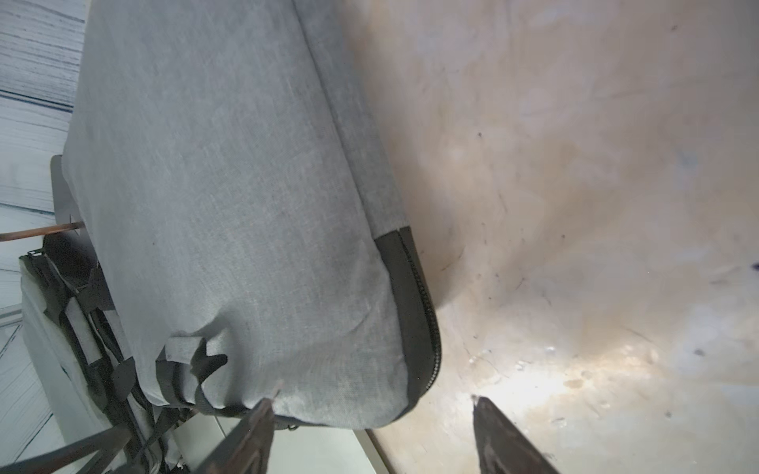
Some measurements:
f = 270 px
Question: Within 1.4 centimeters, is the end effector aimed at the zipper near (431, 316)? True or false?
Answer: False.

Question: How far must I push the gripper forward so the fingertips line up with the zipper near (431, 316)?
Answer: 26 millimeters.

